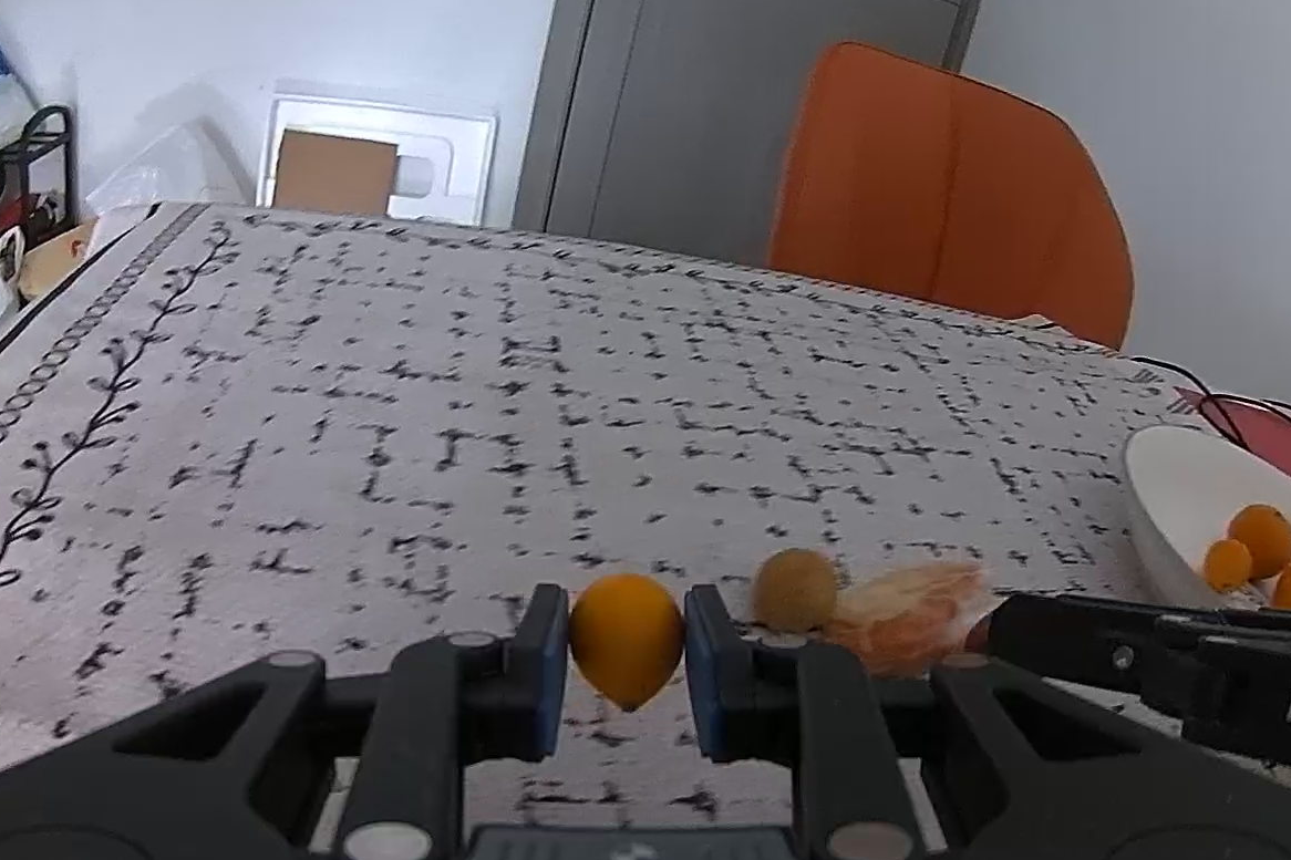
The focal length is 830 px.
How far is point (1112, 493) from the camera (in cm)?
36.2
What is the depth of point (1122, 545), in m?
0.325
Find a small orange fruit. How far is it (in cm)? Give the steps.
Pixel: (626, 636)
Endpoints: (626, 573), (626, 711)
Apparent size = 711 - 573 = 138 px
Real size ≈ 2.3 cm
Distance from the camera = focal length × real size / apparent size = 830 × 2.3 / 138 = 13.8 cm
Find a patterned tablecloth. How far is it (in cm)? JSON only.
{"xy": [441, 435], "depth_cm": 28.1}
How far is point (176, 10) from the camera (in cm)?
133.2
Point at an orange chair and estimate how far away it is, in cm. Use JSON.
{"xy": [950, 192], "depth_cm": 79.7}
